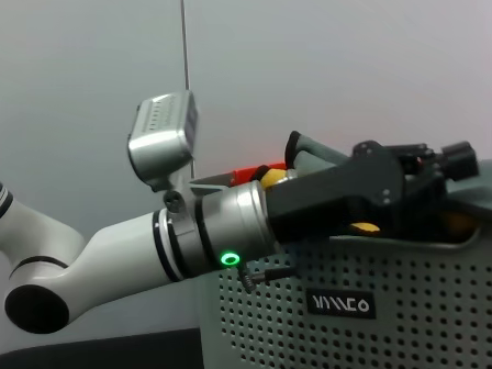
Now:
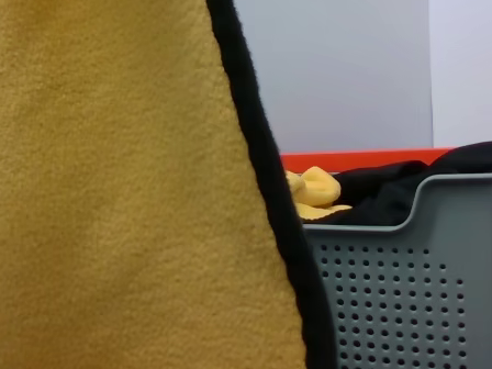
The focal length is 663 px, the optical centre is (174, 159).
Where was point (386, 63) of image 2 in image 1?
[449, 71]
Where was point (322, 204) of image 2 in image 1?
hidden
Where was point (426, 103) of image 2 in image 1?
[489, 112]
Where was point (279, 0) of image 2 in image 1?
[341, 7]
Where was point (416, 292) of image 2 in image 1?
[478, 309]
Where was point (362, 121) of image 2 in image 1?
[423, 129]
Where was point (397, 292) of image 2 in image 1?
[457, 308]
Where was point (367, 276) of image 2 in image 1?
[427, 291]
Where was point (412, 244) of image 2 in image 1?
[475, 261]
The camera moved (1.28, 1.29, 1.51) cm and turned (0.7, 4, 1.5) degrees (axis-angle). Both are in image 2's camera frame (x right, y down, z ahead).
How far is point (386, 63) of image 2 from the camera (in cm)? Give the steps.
Match in image 1: (449, 71)
Lens distortion: small
Without the rotation = (449, 71) rotated by (-0.7, -4, -1.5) degrees = (394, 75)
Shift in y = 75 − 63 = 12 px
Pixels from centre = 75 − 159 = -84 px
Depth = (focal length × move down − pixels from centre × move ahead) / shift = (663 × 1.29 − (-84) × 1.51) / 12 = (855.27 − (-126.84)) / 12 = 982.11 / 12 = 81.8 cm
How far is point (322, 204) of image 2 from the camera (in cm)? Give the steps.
Match in image 1: hidden, so can't triangulate
Depth by eye ≈ 65.2 cm
